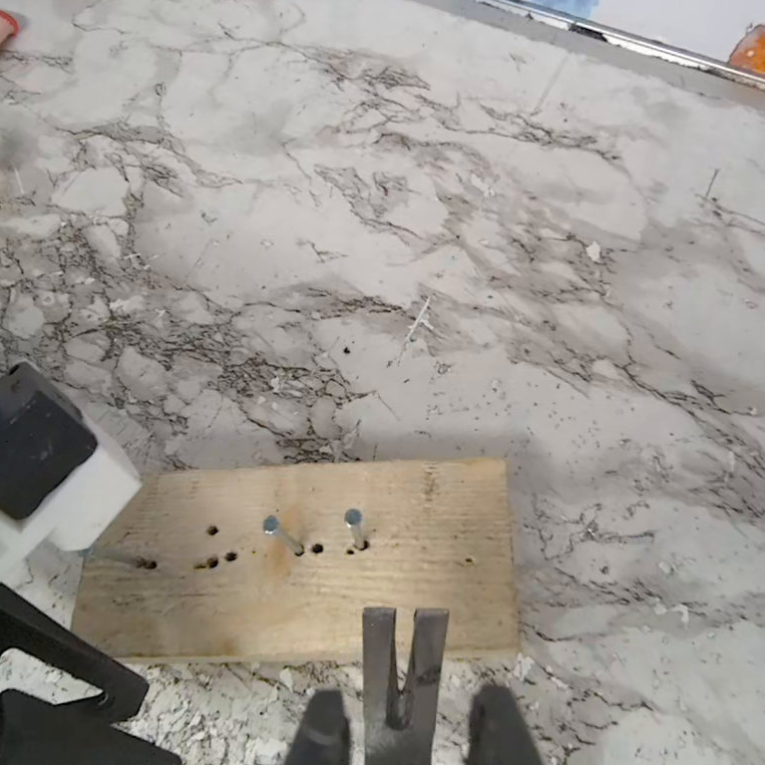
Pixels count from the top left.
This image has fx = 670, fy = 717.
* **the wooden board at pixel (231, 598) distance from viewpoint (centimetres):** 29.9
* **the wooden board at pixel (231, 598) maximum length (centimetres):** 19.6
